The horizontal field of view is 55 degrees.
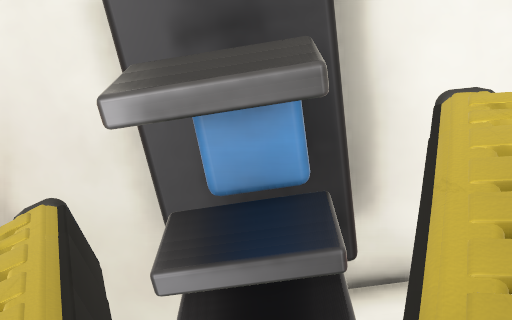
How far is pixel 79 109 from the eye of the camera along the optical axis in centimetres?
32.9

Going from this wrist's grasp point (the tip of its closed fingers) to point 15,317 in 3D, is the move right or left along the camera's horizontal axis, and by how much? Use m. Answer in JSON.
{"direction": "left", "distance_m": 0.045}

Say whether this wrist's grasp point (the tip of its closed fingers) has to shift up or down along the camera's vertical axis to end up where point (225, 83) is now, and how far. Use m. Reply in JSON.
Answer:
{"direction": "up", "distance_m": 0.036}

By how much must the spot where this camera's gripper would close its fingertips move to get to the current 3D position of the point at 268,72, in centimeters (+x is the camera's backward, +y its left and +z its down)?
(-3.4, -0.5, -4.0)

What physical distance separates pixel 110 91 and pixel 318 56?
7.8 centimetres

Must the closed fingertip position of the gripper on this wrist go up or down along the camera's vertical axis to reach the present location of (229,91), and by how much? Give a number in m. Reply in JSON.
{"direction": "up", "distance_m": 0.033}

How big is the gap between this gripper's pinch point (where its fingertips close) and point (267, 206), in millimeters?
108

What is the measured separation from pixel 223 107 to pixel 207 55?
0.05 meters

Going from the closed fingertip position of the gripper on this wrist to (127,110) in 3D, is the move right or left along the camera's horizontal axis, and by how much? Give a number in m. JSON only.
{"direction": "left", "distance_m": 0.047}

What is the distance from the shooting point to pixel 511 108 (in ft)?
0.37

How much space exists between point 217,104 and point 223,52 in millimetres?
46

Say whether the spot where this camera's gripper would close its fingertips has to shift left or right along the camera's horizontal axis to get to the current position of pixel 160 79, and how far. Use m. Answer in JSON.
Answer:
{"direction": "left", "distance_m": 0.036}

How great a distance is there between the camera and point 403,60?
31.5cm

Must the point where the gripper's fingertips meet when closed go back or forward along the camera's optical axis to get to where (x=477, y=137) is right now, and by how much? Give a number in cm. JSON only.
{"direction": "back", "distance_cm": 3.8}

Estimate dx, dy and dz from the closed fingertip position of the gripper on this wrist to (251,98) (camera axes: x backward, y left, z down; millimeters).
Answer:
(-37, 1, -31)

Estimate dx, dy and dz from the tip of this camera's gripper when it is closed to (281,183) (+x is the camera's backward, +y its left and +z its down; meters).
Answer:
(-0.099, -0.013, 0.003)

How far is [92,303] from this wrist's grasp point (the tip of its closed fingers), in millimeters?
52

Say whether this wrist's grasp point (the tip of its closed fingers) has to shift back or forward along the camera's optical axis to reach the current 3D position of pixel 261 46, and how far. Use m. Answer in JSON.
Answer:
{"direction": "forward", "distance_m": 0.073}

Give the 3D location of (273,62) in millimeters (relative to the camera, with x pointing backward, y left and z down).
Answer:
(-182, -7, -36)

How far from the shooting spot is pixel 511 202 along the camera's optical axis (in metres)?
0.08
